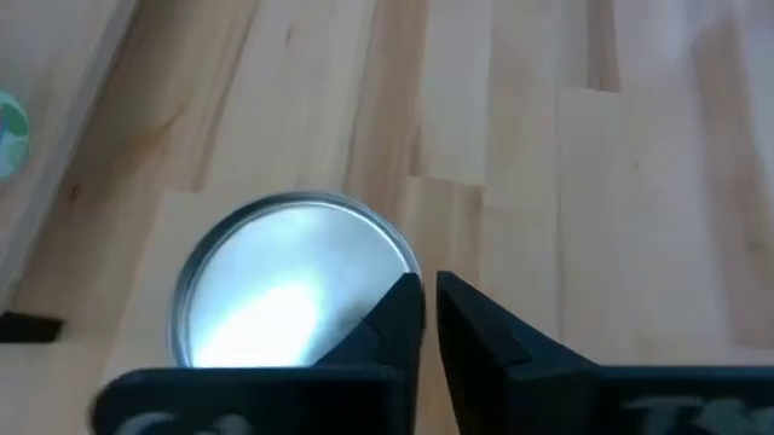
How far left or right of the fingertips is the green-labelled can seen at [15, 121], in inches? Just about 6.6 inches to the left.
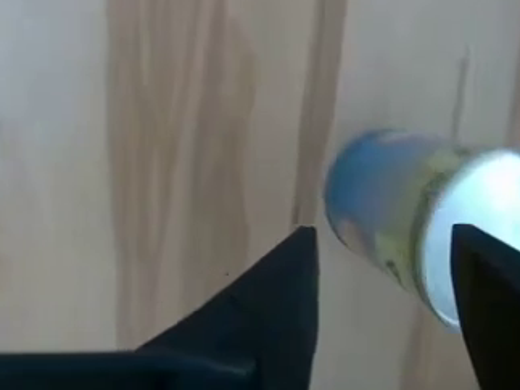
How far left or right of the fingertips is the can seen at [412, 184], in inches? Just about 0.7 inches to the right.
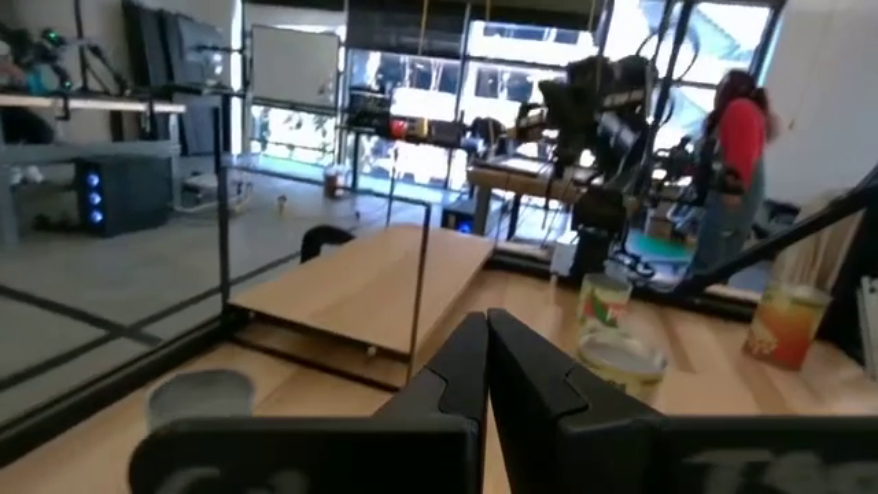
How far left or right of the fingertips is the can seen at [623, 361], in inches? Just about 4.7 inches to the right.
